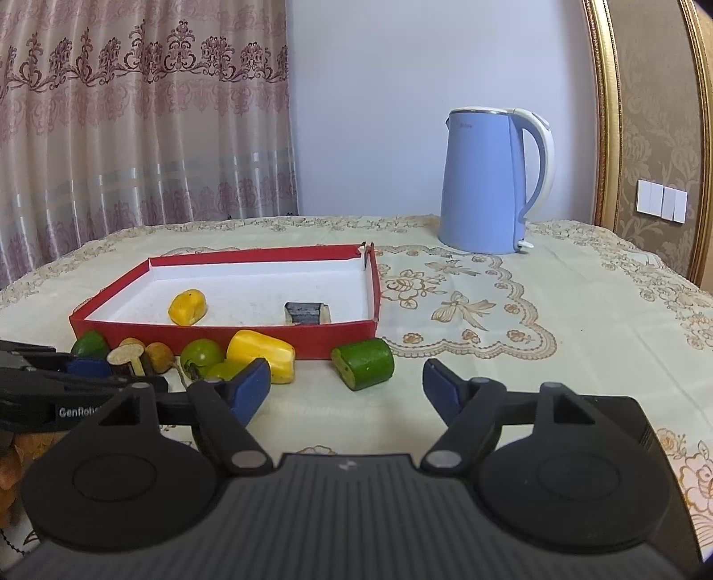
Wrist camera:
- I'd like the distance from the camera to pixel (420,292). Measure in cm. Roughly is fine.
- 36 cm
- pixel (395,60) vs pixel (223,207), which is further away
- pixel (223,207)
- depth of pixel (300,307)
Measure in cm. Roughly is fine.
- 27 cm
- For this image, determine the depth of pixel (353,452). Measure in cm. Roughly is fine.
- 17 cm
